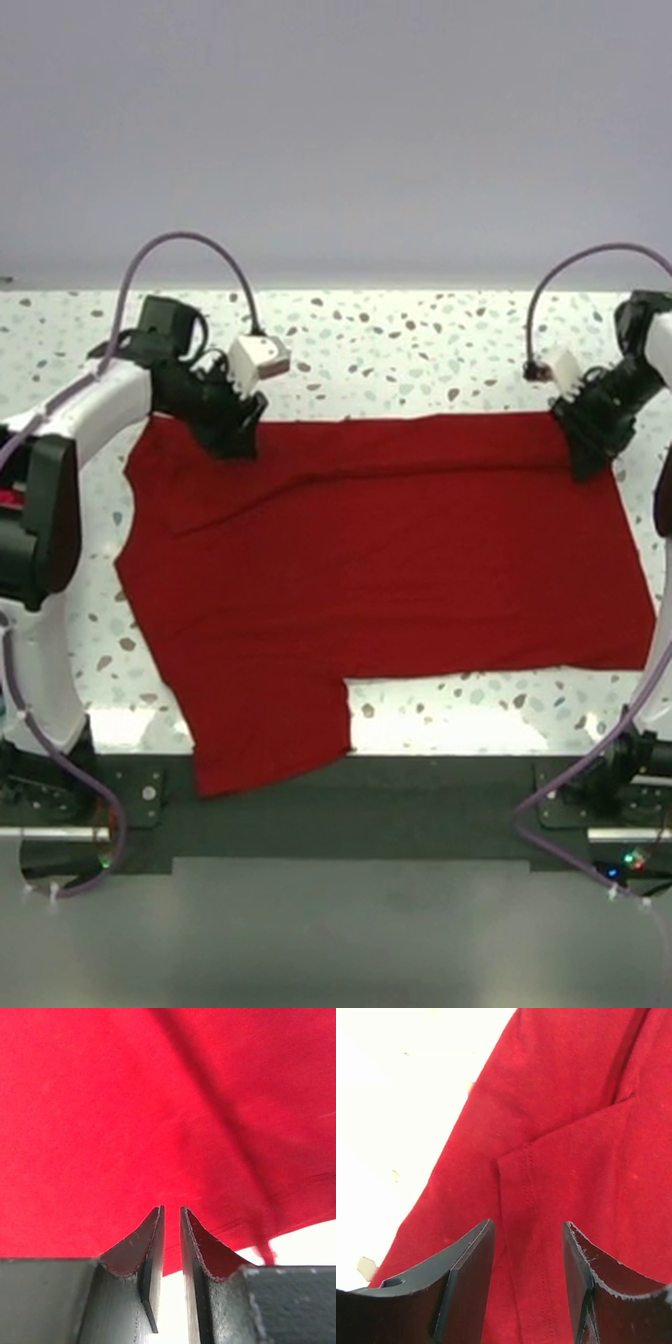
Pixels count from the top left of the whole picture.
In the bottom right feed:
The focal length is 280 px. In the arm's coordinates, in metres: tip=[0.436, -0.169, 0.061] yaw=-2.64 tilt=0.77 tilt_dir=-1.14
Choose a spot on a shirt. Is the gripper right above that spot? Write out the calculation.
Shirt: at (652, 1151)
Spot straight below the gripper: (526, 1212)
Offset right in the picture ≈ 0.091 m
Offset up in the picture ≈ 0.043 m
Picture right, in the arm's axes = (cos(yaw), sin(yaw)) = (cos(-2.64), sin(-2.64)) = (-0.877, -0.481)
Picture up, in the arm's axes = (-sin(yaw), cos(yaw)) = (0.481, -0.877)
Move = offset right × picture right + offset up × picture up = 0.091 × (-0.877, -0.481) + 0.043 × (0.481, -0.877) = (-0.059, -0.081) m
Goal = tip + move = (0.436, -0.169) + (-0.059, -0.081) = (0.377, -0.250) m
Distance to move = √((-0.059)² + (-0.081)²) = 0.100 m
Lined up (within 0.02 m)? 0.100 ≥ 0.02, so no
